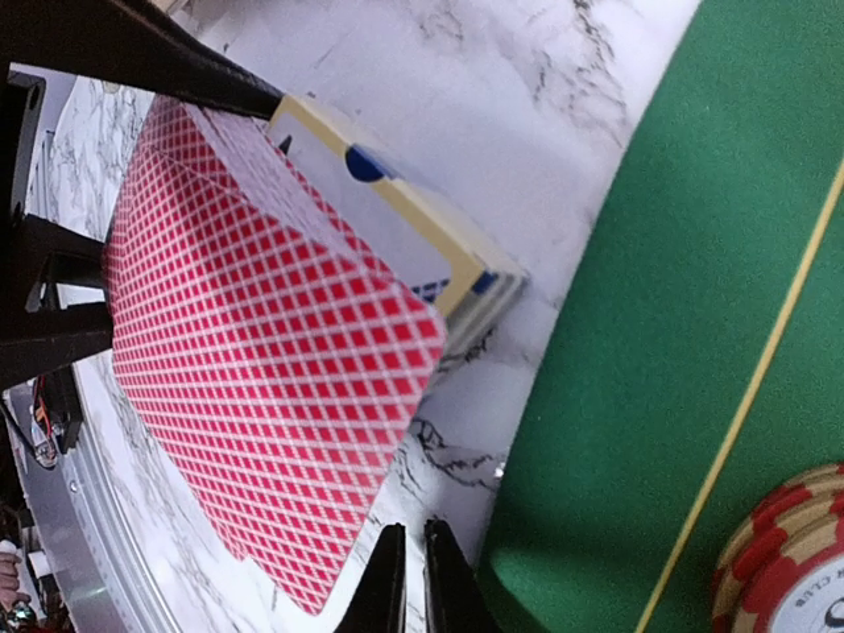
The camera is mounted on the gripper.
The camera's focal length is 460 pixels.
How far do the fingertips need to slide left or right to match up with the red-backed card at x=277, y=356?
Left: 23 millimetres

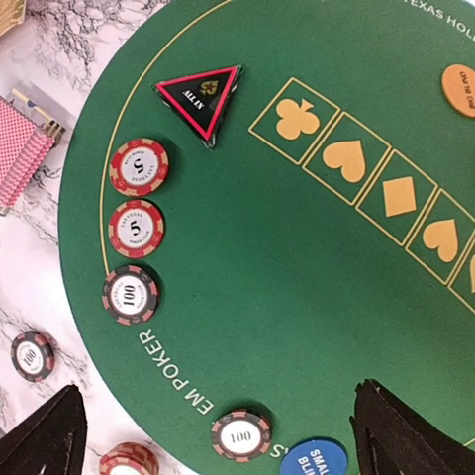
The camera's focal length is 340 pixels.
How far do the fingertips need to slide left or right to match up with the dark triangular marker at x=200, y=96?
Left: 12 millimetres

